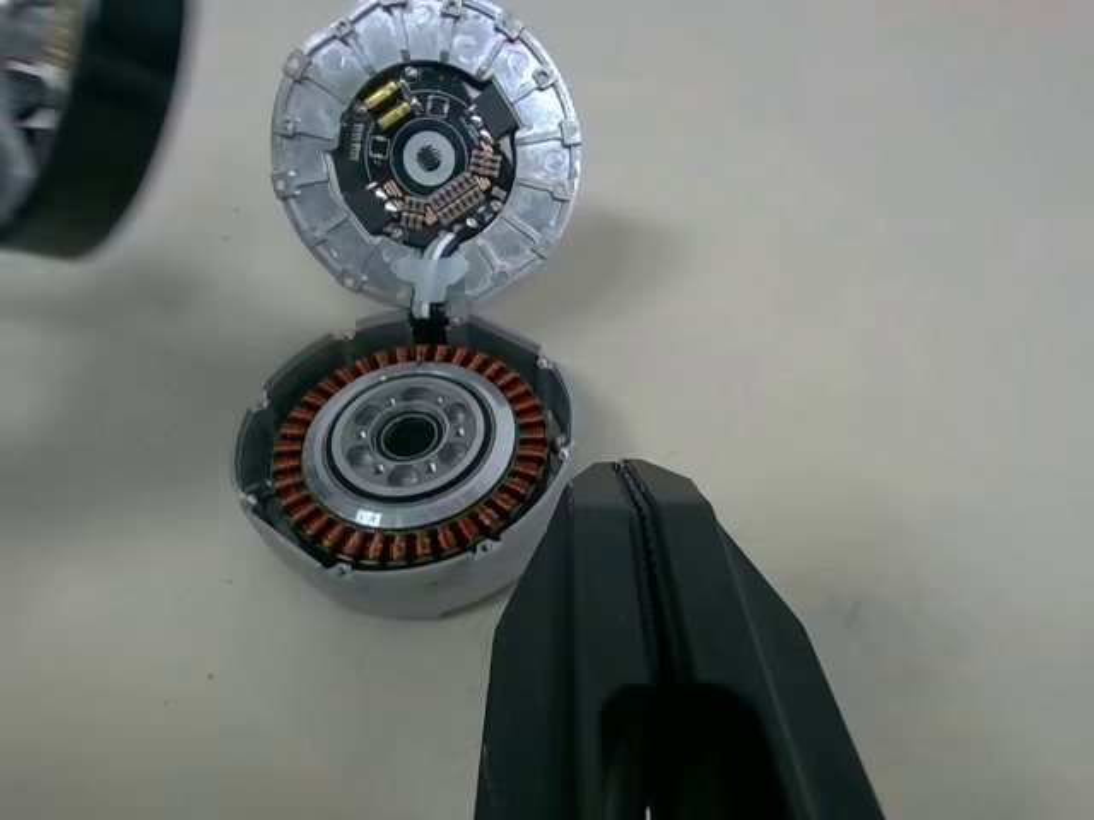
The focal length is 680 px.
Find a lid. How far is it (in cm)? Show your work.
Position in the image: (428, 132)
Opposite edges: (293, 224), (559, 77)
Size in the image = sqrt((559 - 293)^2 + (224 - 77)^2) = 304 px
Real size: about 9.3 cm
Distance from the camera = focal length * real size / size in the image = 680 * 9.3 / 304 = 20.8 cm
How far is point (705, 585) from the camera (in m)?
0.067
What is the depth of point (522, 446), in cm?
19.2
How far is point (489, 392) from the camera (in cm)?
20.3
